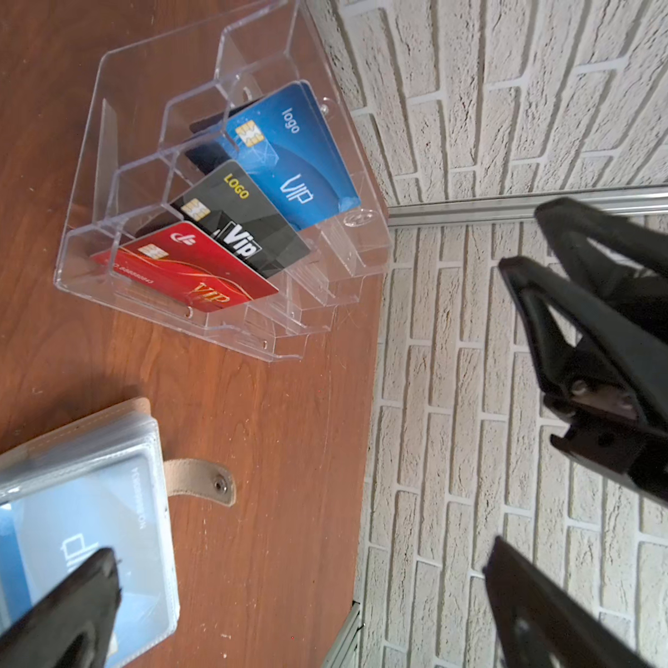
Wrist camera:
**Question:** Suppose you drive the end effector forward by 6 cm. Would you still come up short of the black VIP card at (242, 226)? Yes or no?
**Answer:** yes

**Question:** For alignment with the red VIP card at (184, 271), how should the TCP move across and up or down in its own frame?
**Answer:** left by 6.1 cm and up by 3.3 cm

**Question:** lateral offset of the beige card holder at (103, 421) from the gripper fingers?
**Answer:** left by 9.6 cm

**Question:** remaining TCP advance to the red VIP card at (184, 271)?
**Answer:** 12.1 cm

**Question:** Quick one: lateral offset from the jaws to the black VIP card at (242, 226)?
**Answer:** left by 3.0 cm

**Question:** In gripper-forward terms, how far away is the beige card holder at (103, 421) from the tips?
**Answer:** 8.1 cm

**Question:** need the TCP aimed at the black VIP card at (242, 226), camera frame up or down?
**Answer:** up

